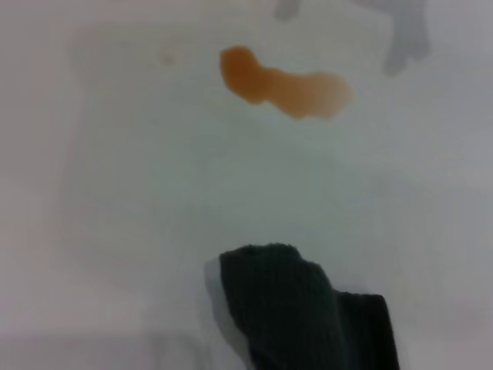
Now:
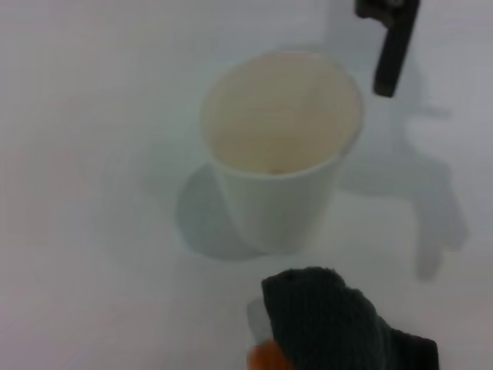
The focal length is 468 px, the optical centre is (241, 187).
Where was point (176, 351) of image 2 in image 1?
[157, 38]
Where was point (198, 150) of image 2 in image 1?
out of view
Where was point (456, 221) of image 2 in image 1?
[404, 17]
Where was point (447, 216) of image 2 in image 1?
[399, 12]
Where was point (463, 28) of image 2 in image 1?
out of view
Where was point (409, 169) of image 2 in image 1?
out of view
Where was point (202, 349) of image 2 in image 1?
[179, 43]
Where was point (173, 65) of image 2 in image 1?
out of view
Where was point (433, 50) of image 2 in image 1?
out of view
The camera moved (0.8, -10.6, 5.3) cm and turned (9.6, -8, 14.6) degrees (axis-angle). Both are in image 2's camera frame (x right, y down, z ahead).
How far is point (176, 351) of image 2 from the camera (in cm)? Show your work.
Same point in image 1: (157, 38)
Lens distortion: small
Corrected for the turn = (157, 38) rotated by (-9.6, 8, -14.6) degrees = (201, 138)
Parallax in y = 138 − 351 = -213 px
Pixels from centre = 138 − 187 = -49 px
Depth = (focal length × move down − pixels from centre × move ahead) ÷ parallax = (468 × (-10.6) − (-49) × 5.3) ÷ (-213) = (-4960.8 − (-259.7)) ÷ (-213) = -4701.1 ÷ (-213) = 22.1 cm
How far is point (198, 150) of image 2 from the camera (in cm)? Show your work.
Same point in image 1: out of view, so can't triangulate
Estimated depth ≈ 29.6 cm
